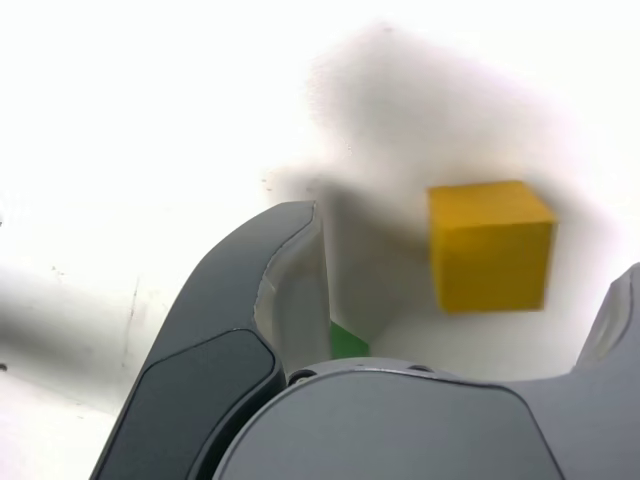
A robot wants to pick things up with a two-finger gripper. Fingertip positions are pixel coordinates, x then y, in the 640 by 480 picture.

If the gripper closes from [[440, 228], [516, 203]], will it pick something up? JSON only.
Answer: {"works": false, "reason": "too_narrow"}

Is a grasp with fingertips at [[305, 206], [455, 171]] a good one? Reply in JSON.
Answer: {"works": false, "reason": "finger_hits_object"}

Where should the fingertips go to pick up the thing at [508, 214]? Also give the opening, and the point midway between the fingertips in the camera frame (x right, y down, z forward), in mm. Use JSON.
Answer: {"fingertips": [[377, 255], [588, 220]], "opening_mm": 89, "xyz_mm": [71, -1, 174]}

